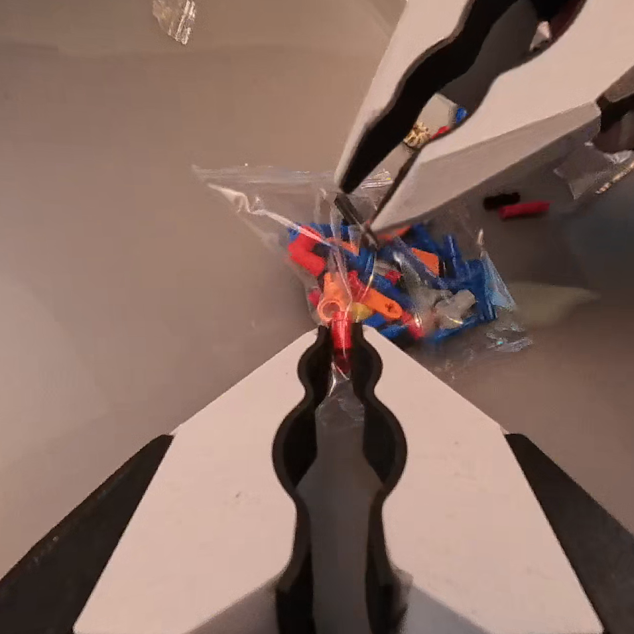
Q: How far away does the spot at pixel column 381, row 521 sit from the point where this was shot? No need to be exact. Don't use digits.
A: three inches
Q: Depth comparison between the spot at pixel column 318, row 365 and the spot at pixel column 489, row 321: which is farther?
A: the spot at pixel column 489, row 321
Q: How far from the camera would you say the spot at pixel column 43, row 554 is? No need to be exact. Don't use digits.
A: three inches
